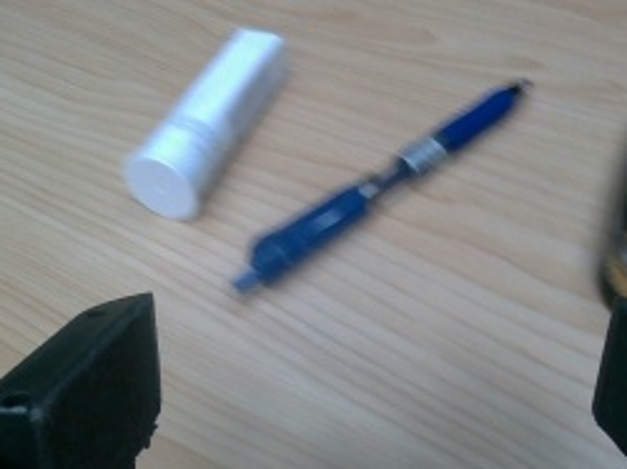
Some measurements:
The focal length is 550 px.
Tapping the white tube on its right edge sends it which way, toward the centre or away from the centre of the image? Away from the centre.
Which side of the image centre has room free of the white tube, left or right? Right.
